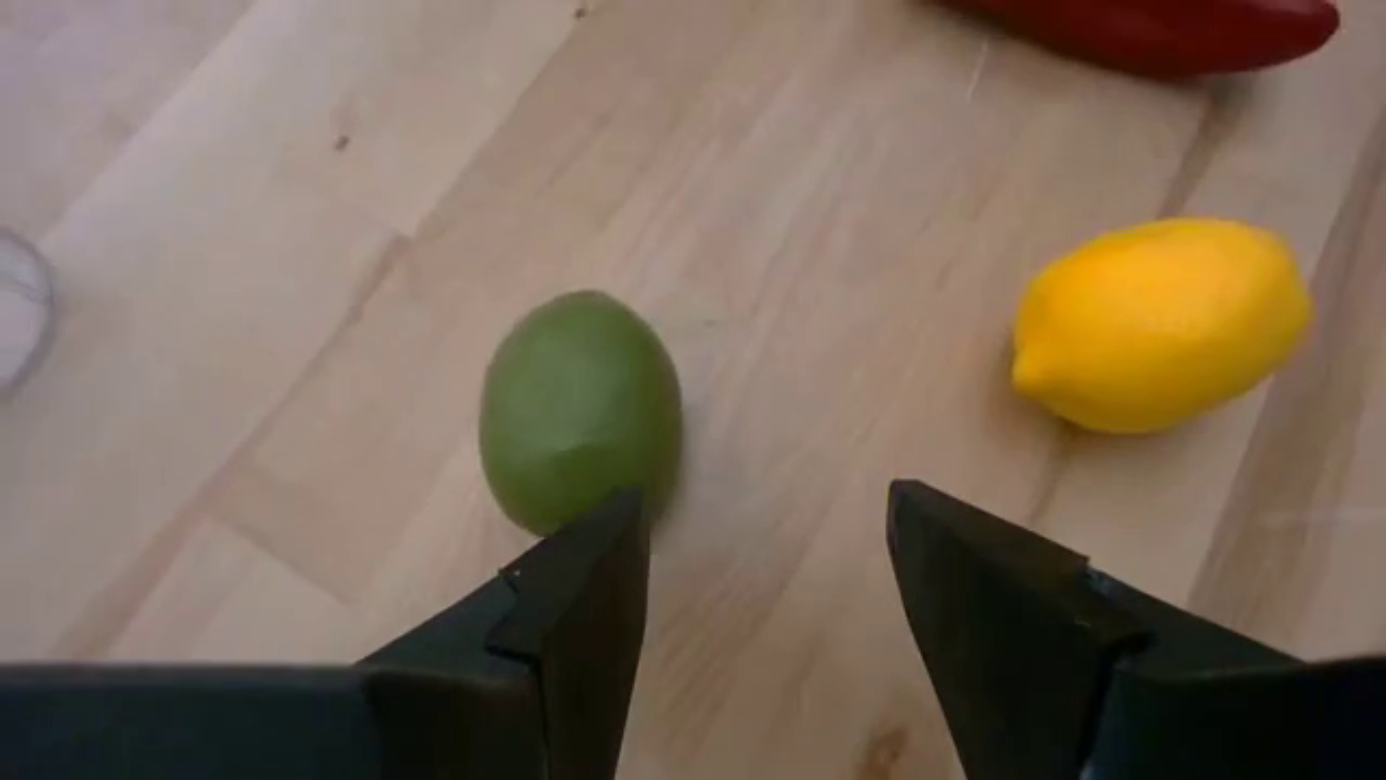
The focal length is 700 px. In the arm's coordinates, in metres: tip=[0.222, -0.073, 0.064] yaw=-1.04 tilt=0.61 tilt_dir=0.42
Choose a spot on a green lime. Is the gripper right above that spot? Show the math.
Green lime: pixel (579, 408)
Going straight down, the gripper lands at: (716, 544)
Offset right in the image ≈ -0.033 m
Offset up in the image ≈ 0.026 m
Image right, in the arm's axes = (cos(yaw), sin(yaw)) = (cos(-1.04), sin(-1.04)) = (0.506, -0.862)
Image up, in the arm's axes = (-sin(yaw), cos(yaw)) = (0.862, 0.506)
Move = offset right · image right + offset up · image up = -0.033 · (0.506, -0.862) + 0.026 · (0.862, 0.506) = (0.006, 0.042) m
Goal = tip + move = (0.222, -0.073) + (0.006, 0.042) = (0.228, -0.031) m
Length of the move = √(0.006² + 0.042²) = 0.042 m
Lined up (within 0.02 m)? 0.042 ≥ 0.02, so no
